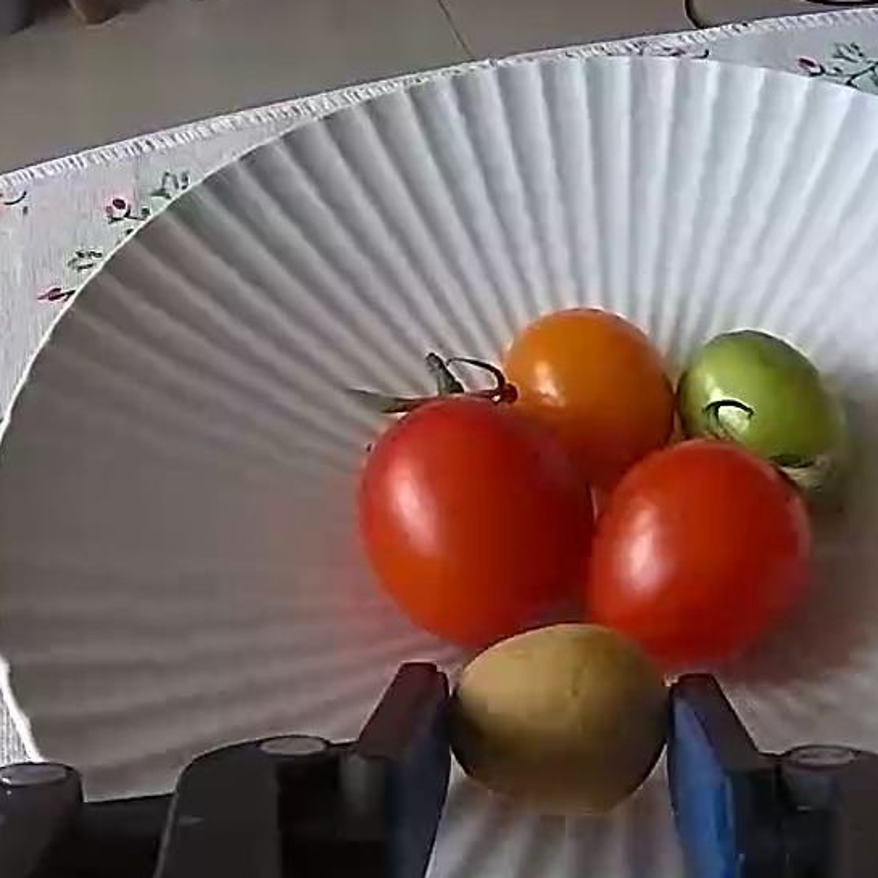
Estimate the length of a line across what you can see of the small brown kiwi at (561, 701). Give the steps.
Physical size ≈ 2.4 cm
Edge pixels: (557, 813), (565, 625)
Size in the image = √((565 - 557)² + (813 - 625)²) = 188 px
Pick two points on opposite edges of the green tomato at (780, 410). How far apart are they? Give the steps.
Physical size ≈ 3.2 cm
Edge pixels: (685, 364), (847, 443)
Size in the image = √((847 - 685)² + (443 - 364)²) = 180 px
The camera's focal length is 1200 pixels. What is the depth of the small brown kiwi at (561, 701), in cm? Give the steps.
Distance = focal length · physical size / size in the image = 1200 · 2.4 / 188 = 15.3 cm
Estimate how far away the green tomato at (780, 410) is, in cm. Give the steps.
Distance = focal length · physical size / size in the image = 1200 · 3.2 / 180 = 21.3 cm
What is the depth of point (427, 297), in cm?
23.8
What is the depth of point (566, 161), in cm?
25.2
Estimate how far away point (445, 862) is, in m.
0.151
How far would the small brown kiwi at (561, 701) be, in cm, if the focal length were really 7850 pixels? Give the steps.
Distance = focal length · physical size / size in the image = 7850 · 2.4 / 188 = 100.2 cm
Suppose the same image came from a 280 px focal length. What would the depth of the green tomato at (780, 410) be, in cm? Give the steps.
Distance = focal length · physical size / size in the image = 280 · 3.2 / 180 = 5.0 cm
